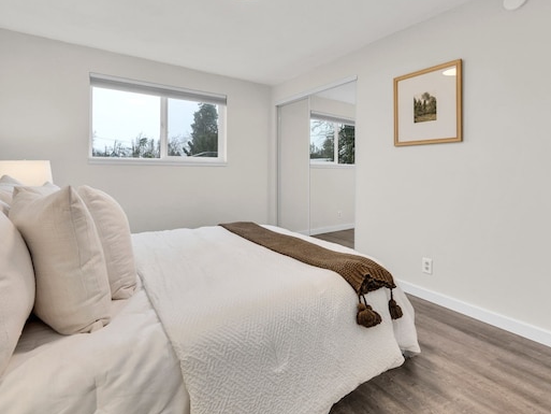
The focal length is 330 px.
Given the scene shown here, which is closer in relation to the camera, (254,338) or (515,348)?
(254,338)

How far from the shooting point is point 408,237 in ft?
9.45

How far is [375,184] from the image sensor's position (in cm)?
317

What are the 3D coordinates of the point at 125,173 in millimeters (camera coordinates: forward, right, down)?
(3701, -1643, -365)

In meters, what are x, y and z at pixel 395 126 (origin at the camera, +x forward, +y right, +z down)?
(2.90, 1.09, -0.72)

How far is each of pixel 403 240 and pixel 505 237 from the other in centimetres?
85

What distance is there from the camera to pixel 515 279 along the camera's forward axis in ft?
7.10

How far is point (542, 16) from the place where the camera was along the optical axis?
1972 mm

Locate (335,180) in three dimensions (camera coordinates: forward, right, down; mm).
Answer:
(4046, 754, -333)

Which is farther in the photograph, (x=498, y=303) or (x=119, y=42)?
(x=119, y=42)

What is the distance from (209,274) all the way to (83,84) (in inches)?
115

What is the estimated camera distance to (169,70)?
153 inches

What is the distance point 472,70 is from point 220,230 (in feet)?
7.38

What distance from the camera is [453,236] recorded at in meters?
2.53

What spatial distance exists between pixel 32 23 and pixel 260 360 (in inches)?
133

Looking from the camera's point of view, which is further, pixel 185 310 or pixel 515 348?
pixel 515 348

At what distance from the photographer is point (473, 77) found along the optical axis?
234cm

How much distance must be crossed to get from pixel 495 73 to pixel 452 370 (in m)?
1.96

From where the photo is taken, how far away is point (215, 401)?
104 centimetres

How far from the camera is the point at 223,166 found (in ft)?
14.2

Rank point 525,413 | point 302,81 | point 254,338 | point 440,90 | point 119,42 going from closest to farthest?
point 254,338
point 525,413
point 440,90
point 119,42
point 302,81

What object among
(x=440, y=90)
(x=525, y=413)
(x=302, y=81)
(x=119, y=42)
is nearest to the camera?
(x=525, y=413)

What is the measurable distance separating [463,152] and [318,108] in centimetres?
209
